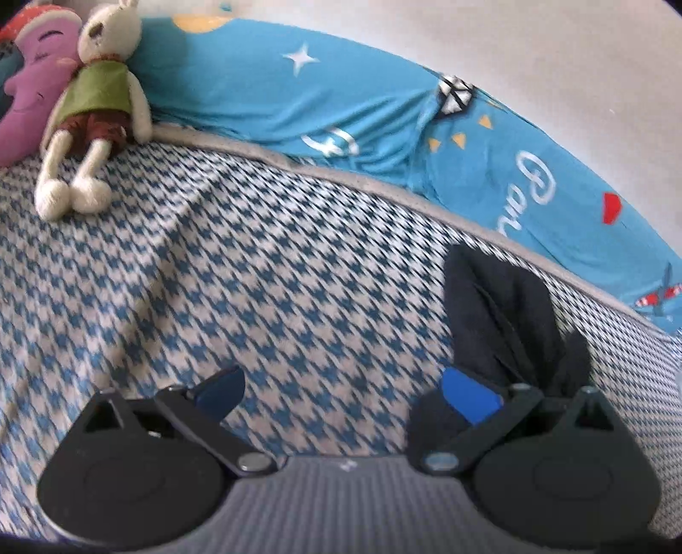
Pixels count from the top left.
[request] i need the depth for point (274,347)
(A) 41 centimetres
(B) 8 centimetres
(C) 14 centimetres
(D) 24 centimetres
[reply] D
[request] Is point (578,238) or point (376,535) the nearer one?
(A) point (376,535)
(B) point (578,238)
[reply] A
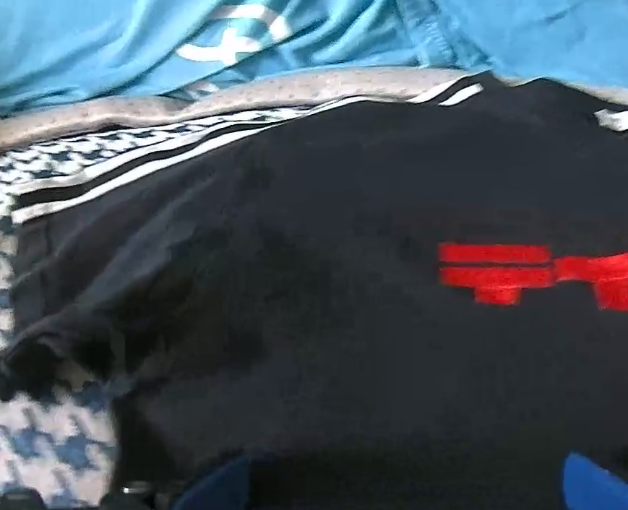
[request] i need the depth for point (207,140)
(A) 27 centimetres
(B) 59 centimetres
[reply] A
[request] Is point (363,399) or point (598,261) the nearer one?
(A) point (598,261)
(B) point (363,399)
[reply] B
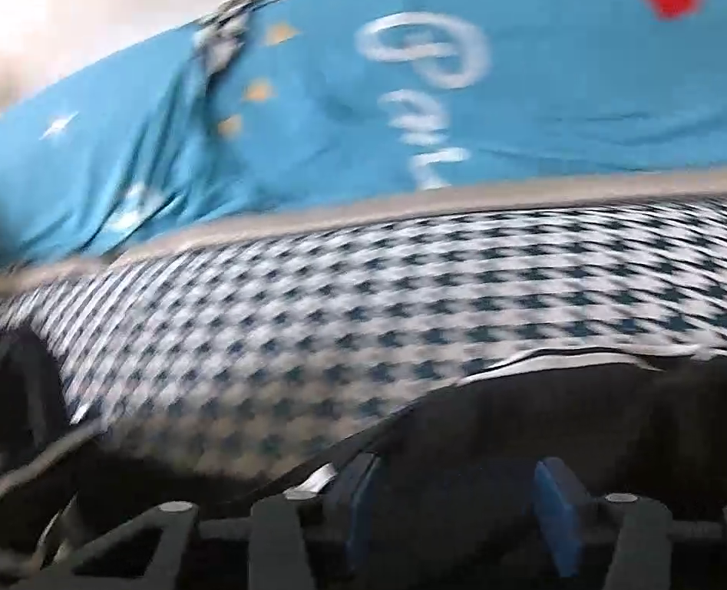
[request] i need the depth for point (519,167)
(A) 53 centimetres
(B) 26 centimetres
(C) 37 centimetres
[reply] C
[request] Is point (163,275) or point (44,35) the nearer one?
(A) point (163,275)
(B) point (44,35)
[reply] A
